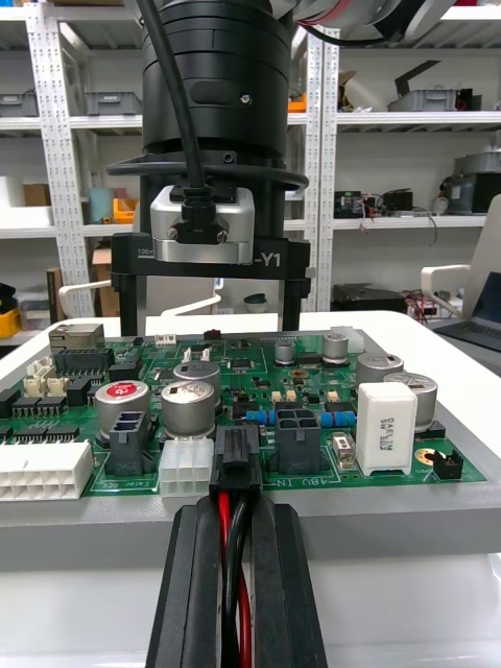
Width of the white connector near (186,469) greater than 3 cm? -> No.
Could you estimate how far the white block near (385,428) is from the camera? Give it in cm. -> Roughly 11.8 cm.
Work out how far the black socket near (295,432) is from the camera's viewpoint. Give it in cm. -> About 11.9 cm from the camera.
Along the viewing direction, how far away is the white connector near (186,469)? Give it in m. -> It's 0.111 m away.
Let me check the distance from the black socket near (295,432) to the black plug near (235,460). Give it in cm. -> The distance is about 2.1 cm.
